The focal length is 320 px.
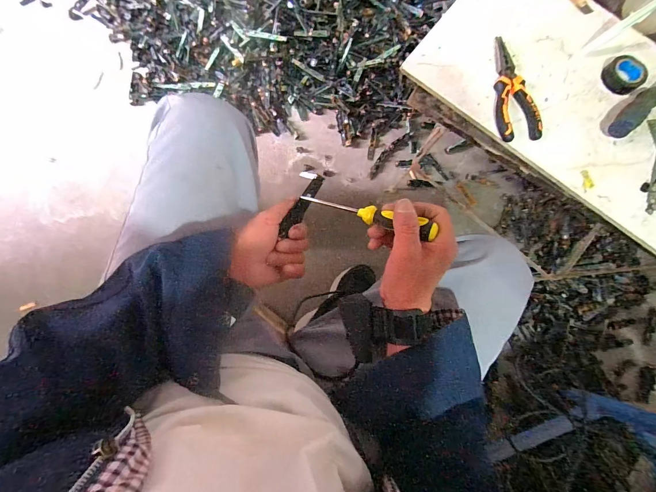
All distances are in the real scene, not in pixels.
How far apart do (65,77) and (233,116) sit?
2.774 ft

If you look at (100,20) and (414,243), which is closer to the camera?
(414,243)

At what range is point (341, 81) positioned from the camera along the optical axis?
0.887 m

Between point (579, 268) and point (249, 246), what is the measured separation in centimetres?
88.7

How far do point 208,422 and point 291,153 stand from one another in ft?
2.417

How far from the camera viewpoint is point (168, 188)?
1.182ft

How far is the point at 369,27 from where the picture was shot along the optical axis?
908 mm

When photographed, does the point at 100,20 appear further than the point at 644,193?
Yes

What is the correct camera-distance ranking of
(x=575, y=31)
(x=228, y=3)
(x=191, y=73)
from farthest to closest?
(x=191, y=73) → (x=228, y=3) → (x=575, y=31)

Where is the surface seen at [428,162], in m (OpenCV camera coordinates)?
(0.282, -0.235, 0.902)

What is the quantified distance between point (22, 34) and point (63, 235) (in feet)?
1.970

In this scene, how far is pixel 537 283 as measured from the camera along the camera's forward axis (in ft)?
2.756

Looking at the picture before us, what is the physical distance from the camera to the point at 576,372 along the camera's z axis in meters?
0.790

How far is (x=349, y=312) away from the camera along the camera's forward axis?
1.189ft

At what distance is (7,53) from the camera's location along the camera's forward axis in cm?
89.9

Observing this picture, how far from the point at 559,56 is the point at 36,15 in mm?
1278

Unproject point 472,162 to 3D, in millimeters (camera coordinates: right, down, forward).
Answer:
(405, -233, 900)

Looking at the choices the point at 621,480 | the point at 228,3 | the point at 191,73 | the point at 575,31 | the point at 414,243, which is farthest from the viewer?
the point at 191,73

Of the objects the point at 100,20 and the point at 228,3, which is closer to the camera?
the point at 228,3

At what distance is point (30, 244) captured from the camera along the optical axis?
2.580 feet

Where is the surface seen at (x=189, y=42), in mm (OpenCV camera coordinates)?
(-369, -545, 858)

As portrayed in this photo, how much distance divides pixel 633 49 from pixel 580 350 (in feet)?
2.186

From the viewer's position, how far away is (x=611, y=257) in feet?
2.663
